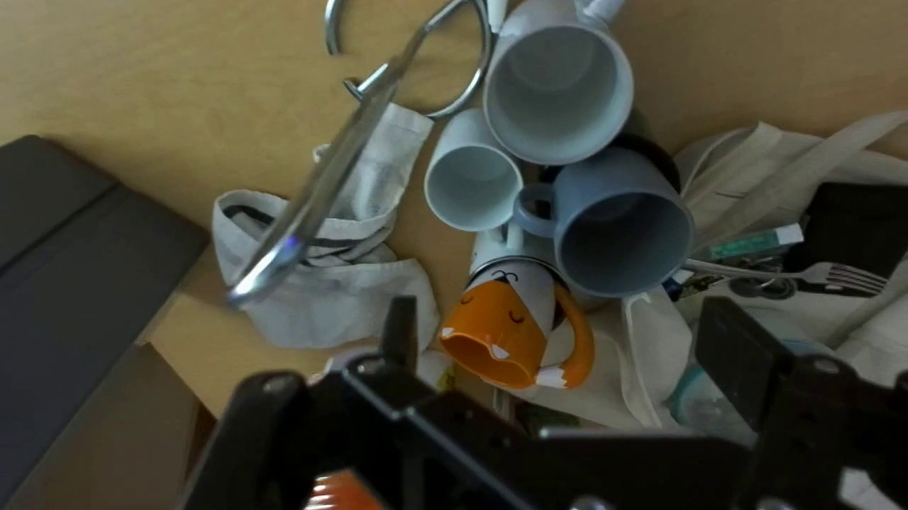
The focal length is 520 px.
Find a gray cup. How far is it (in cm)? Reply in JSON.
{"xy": [619, 227], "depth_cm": 39.8}
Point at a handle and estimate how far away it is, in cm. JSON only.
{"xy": [565, 374], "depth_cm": 41.3}
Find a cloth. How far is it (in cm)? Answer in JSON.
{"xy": [323, 310], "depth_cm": 53.1}
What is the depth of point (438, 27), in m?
0.41
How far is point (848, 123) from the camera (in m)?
0.43
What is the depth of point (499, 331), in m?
0.39
